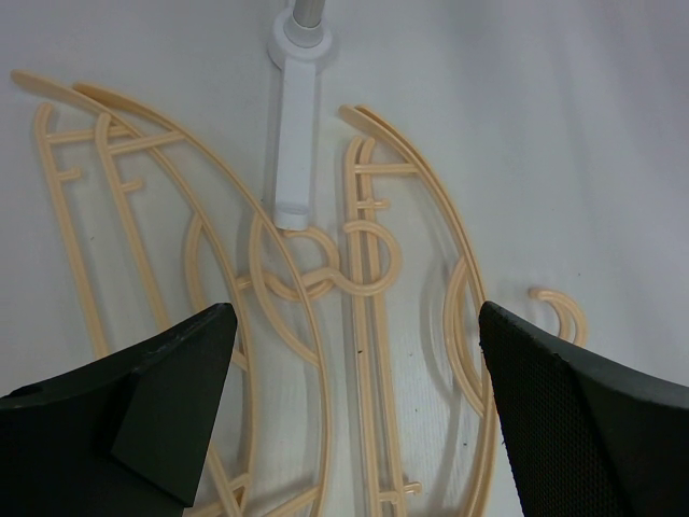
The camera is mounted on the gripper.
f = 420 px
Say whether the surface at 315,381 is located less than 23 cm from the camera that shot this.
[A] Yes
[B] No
B
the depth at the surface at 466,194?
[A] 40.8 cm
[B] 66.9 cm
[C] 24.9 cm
A
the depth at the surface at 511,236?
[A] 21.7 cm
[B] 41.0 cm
B
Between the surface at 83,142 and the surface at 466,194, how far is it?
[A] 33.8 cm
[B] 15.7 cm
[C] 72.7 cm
A
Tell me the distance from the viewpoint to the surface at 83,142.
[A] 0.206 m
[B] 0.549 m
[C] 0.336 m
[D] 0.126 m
C
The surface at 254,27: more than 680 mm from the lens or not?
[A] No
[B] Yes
A
